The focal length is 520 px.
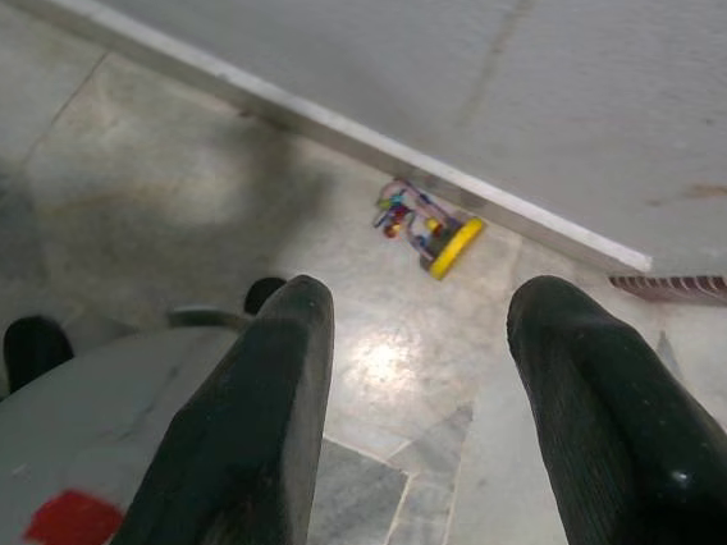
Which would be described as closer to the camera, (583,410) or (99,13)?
(583,410)

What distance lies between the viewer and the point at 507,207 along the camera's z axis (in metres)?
0.58

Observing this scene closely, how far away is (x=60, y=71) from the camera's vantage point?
2.118ft

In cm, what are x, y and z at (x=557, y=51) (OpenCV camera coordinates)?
(11.9, -13.6, 31.6)

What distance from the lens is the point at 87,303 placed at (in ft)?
2.09

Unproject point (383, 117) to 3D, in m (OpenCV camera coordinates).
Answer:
(0.020, -0.155, 0.519)

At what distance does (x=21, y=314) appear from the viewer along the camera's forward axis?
24.98 inches

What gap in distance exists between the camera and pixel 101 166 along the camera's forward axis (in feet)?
2.12

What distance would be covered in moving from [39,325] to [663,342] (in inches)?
30.89

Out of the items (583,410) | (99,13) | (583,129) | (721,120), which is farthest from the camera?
(99,13)

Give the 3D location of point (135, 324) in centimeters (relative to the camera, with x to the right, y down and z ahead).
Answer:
(-27.8, 6.3, 64.0)

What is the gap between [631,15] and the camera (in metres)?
0.26

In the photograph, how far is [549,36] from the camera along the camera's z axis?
0.30 meters

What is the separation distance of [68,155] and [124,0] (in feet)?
0.71

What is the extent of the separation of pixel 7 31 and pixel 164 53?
0.747 ft

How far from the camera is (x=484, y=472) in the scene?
0.66 metres

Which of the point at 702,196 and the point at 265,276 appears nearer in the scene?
the point at 702,196

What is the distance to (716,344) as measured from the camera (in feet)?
2.24

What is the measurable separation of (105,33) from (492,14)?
481mm

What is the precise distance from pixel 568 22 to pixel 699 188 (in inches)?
7.70

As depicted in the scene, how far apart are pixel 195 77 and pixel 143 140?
107 millimetres

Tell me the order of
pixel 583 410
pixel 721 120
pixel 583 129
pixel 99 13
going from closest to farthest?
pixel 583 410
pixel 721 120
pixel 583 129
pixel 99 13

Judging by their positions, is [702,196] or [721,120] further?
[702,196]
